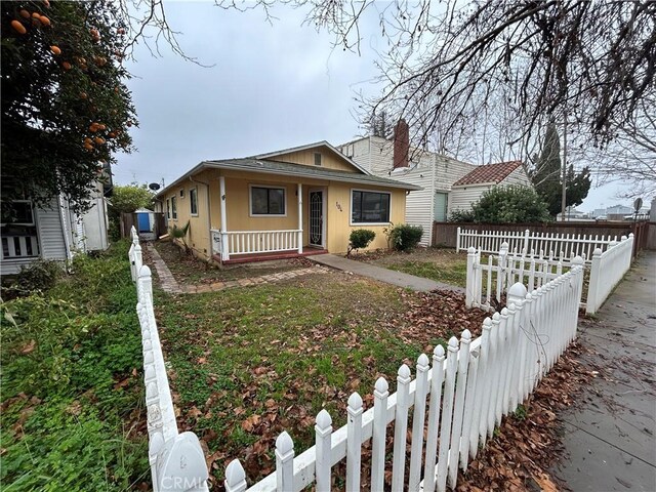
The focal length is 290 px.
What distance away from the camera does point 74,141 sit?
4395 millimetres

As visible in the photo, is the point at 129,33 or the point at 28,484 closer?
the point at 28,484

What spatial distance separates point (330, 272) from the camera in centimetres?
788

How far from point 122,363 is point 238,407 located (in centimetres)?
144

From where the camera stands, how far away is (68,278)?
6332 mm

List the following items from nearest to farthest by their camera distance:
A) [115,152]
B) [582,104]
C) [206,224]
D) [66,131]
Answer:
1. [582,104]
2. [66,131]
3. [115,152]
4. [206,224]

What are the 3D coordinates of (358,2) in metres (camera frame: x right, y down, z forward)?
(0.29, -2.35, 2.77)

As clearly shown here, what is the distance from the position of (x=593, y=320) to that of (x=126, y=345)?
6.45m

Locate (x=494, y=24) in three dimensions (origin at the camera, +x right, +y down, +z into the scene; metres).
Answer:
(1.78, -2.37, 3.06)

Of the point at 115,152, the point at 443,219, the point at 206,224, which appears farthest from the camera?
the point at 443,219

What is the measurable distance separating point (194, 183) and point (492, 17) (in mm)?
10479

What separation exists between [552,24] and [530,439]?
3.73 meters

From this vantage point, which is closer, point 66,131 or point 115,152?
point 66,131

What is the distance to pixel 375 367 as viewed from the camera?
10.0 ft

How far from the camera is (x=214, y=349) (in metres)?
3.44

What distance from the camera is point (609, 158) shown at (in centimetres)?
1207

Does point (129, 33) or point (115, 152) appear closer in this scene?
point (129, 33)

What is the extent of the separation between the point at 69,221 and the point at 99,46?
19.6 feet

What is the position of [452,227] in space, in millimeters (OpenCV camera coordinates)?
(6065, -924, 13961)

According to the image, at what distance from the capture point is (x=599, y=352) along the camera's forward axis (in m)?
3.44

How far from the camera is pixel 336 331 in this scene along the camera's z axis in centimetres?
392

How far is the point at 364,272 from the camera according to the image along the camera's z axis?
779cm

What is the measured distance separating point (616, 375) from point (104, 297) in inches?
281
